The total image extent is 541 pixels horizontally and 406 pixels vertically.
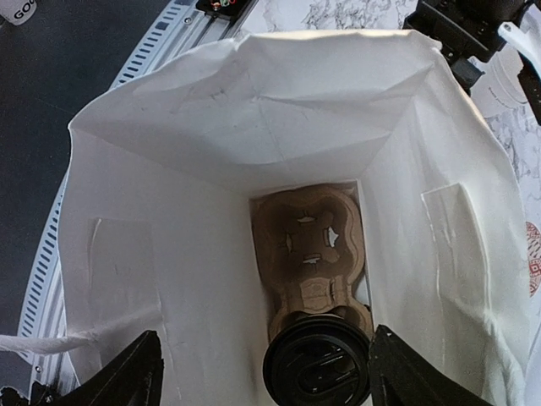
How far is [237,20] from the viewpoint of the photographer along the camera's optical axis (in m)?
0.366

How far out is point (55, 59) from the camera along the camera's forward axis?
342 millimetres

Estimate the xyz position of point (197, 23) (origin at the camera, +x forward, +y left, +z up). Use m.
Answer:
(0.362, 0.096, 0.257)

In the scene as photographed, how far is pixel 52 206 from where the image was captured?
1.039 ft

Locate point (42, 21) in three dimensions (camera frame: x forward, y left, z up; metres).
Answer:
(0.349, 0.398, 0.323)

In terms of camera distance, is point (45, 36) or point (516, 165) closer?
point (45, 36)

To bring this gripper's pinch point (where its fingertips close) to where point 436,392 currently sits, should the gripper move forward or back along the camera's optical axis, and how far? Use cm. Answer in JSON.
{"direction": "back", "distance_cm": 4.1}

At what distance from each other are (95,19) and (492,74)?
23.22 inches

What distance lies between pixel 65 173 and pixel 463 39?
0.441m

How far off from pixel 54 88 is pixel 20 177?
0.460 feet

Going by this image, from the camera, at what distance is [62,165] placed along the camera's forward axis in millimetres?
324

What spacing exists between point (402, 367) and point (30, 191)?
44.4cm

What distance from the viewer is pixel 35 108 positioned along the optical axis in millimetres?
330

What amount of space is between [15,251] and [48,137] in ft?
0.555

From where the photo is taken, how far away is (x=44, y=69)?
339mm

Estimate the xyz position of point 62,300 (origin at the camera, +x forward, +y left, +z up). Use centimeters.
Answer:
(30.1, 26.2, -12.9)

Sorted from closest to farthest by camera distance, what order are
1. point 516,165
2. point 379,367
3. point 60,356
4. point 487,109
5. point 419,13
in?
point 379,367
point 419,13
point 60,356
point 487,109
point 516,165

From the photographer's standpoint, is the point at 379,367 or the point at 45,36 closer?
the point at 379,367

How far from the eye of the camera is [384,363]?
0.079 metres

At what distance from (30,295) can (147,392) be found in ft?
1.197

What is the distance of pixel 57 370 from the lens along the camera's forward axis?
286 mm

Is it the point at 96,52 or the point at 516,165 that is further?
the point at 516,165

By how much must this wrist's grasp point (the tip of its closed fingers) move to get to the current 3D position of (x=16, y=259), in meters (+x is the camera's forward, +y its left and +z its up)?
(0.209, 0.350, -0.030)

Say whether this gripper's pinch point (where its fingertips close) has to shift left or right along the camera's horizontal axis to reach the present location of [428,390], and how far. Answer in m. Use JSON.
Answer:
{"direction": "right", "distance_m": 0.040}

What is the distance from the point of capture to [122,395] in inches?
2.38

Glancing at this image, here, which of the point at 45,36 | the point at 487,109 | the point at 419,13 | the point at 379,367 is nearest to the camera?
the point at 379,367

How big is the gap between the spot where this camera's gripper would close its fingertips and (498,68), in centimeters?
40.2
